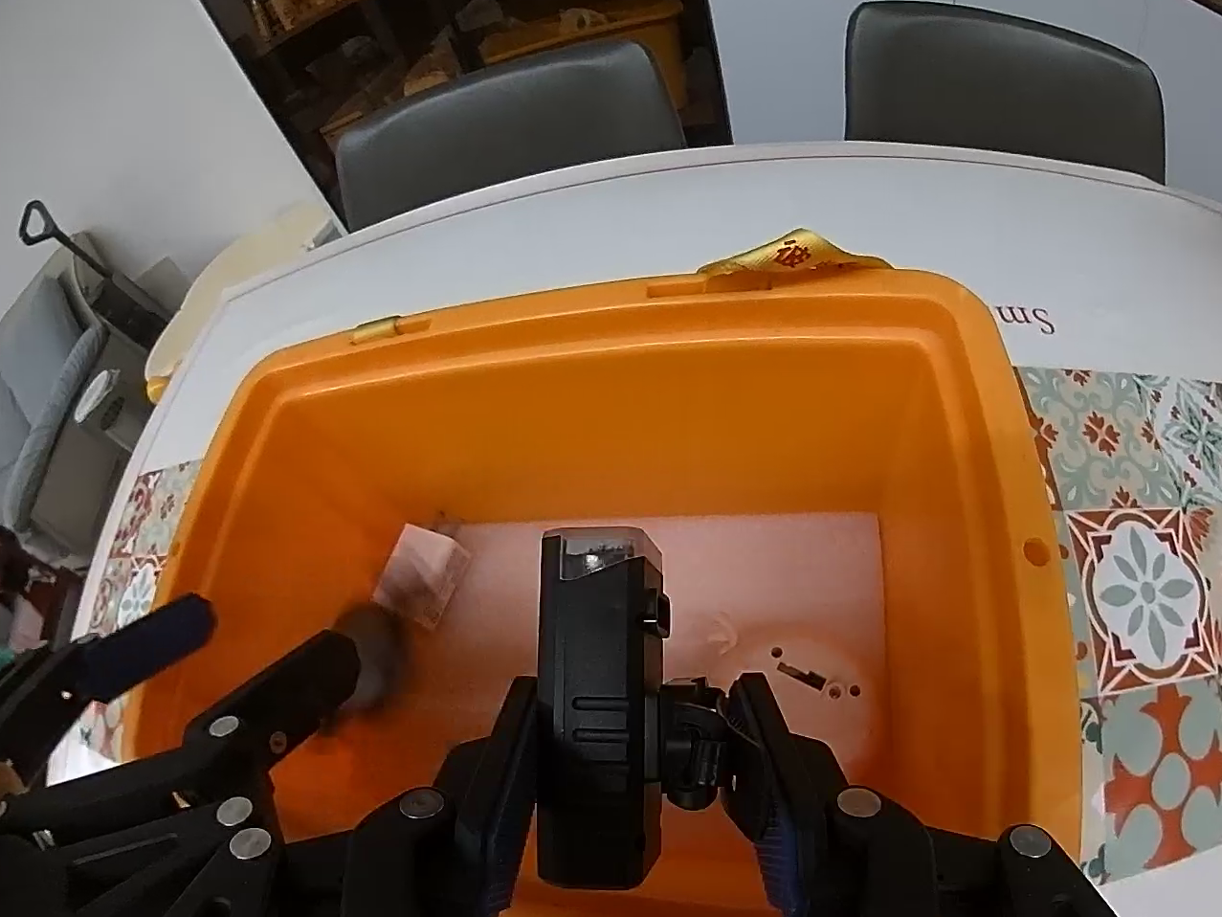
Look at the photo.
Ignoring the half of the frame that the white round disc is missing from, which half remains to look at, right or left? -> right
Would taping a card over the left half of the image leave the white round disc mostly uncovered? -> yes
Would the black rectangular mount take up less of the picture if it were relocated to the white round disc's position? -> yes
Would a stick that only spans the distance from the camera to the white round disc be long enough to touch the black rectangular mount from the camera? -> yes
